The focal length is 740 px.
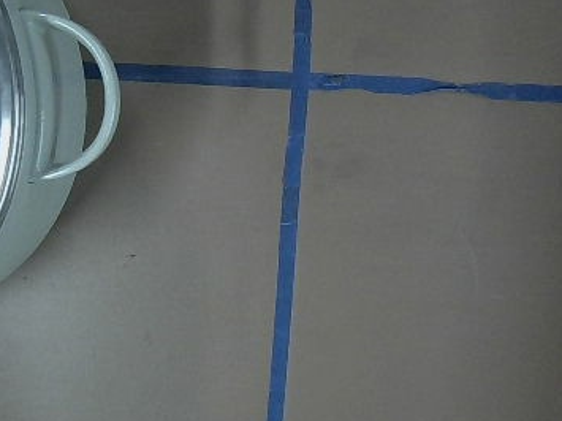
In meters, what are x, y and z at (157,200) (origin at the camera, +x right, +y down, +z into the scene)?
(-0.073, -0.006, 0.434)

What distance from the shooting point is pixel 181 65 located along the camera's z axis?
42.2cm

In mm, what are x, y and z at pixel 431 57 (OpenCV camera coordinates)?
(86, -88, 430)

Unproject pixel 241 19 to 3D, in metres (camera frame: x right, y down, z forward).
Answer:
(-0.023, -0.109, 0.420)

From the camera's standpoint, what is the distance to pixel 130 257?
0.439 metres

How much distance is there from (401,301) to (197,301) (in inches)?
4.88

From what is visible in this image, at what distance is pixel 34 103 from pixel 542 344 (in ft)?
1.090

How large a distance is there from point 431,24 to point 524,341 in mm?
200

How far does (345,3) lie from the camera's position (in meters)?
0.422

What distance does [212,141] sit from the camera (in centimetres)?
43.0

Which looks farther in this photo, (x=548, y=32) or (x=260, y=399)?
(x=260, y=399)

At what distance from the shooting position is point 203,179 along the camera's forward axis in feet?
1.424

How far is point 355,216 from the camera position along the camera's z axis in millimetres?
443

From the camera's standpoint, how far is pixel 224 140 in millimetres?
431

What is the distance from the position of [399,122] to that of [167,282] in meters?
0.168

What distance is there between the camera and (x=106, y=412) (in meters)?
0.455

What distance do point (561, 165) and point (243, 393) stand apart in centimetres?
23.5

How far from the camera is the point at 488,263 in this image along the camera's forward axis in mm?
453

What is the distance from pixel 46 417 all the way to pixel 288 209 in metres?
0.200

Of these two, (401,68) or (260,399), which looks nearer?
(401,68)
